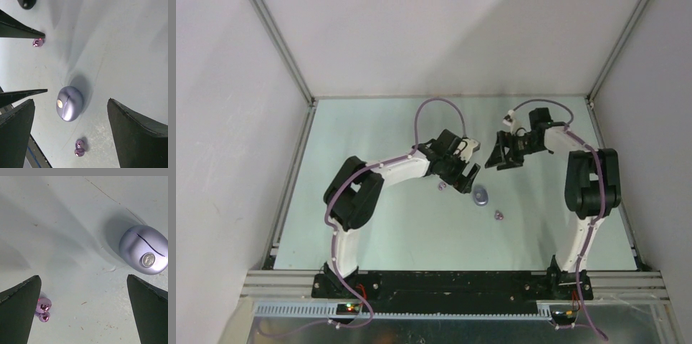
From the hand's current position, the case located at (79, 147) is to the right.
The case located at (79, 147) has a depth from the camera of 28.1cm.
